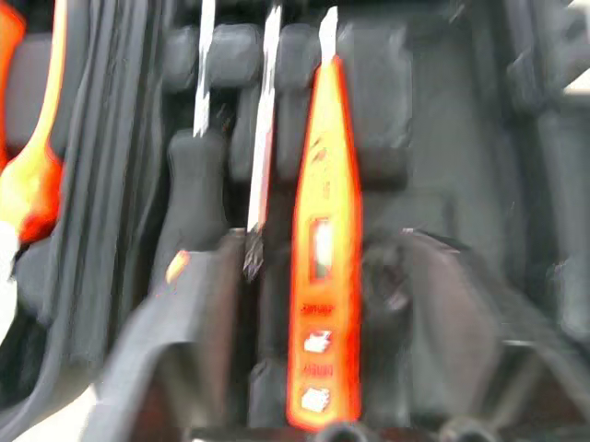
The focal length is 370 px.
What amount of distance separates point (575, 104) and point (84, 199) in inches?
5.70

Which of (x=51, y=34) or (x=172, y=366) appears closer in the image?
(x=172, y=366)

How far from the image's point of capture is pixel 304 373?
91 mm

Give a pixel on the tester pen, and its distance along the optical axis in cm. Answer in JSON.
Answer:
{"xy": [319, 249], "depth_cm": 9.7}

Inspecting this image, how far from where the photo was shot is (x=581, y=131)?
0.329 ft

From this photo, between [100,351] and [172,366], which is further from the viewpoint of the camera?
[100,351]

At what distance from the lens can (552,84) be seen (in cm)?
10.1

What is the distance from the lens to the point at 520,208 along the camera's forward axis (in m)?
0.11

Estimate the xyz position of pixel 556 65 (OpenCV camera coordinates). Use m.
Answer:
(0.074, -0.044, 0.101)

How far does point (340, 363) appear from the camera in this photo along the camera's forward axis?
0.293 ft

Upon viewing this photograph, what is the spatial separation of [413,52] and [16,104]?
144mm

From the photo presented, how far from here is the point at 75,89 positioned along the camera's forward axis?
0.395 feet

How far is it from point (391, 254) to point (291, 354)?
4.1 centimetres

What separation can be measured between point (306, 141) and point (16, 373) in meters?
0.11

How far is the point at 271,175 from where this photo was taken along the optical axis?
11.8cm

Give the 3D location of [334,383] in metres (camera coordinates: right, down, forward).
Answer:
(0.010, 0.040, 0.089)

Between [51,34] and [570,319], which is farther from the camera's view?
[51,34]

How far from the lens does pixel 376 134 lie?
0.11 m
